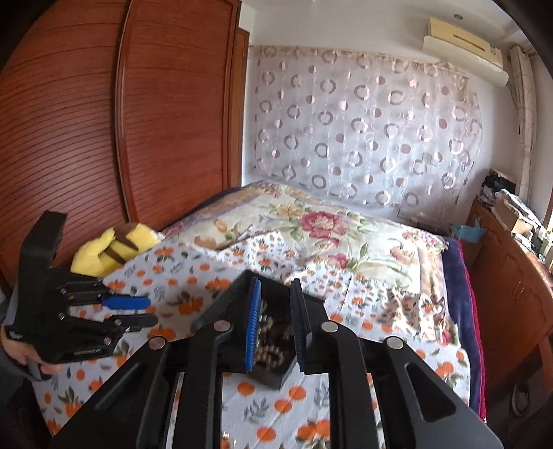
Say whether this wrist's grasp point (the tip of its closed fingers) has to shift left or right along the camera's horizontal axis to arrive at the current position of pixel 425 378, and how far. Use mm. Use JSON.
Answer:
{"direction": "right", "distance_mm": 50}

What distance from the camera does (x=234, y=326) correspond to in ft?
0.258

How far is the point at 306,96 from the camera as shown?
1729mm

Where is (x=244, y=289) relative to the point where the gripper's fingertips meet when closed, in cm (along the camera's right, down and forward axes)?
(-5.0, 5.1, 19.0)

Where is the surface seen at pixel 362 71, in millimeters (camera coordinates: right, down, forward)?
(777, -1450, 1378)

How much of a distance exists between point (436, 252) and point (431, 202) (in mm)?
931

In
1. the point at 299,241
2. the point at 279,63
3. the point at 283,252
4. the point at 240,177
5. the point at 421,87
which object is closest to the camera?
the point at 283,252

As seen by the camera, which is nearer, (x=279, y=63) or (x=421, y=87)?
(x=421, y=87)

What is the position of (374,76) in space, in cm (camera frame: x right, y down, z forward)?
(87.7, -138.9, 135.5)

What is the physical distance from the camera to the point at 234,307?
3.74 inches

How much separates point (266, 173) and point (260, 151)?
265 millimetres

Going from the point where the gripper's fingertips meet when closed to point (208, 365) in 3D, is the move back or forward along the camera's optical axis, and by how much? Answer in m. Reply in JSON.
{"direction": "back", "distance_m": 0.074}

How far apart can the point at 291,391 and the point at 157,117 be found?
1.065m

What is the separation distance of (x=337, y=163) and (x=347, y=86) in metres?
0.778

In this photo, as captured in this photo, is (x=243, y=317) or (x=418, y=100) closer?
(x=243, y=317)

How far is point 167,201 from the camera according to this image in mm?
991

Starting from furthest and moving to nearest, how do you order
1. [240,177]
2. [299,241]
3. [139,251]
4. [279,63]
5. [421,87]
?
1. [240,177]
2. [279,63]
3. [421,87]
4. [299,241]
5. [139,251]

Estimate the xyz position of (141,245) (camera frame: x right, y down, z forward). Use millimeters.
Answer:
(-417, 39, 566)

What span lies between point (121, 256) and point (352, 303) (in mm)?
755

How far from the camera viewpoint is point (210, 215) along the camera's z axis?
1.011 meters

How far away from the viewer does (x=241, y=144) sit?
87.35 inches

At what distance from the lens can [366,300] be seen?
2.200ft

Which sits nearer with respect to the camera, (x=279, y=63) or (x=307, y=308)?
(x=307, y=308)

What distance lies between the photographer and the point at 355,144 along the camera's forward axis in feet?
5.736

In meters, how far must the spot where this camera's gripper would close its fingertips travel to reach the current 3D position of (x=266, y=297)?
0.200

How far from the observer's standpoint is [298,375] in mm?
228

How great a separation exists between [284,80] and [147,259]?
2.097m
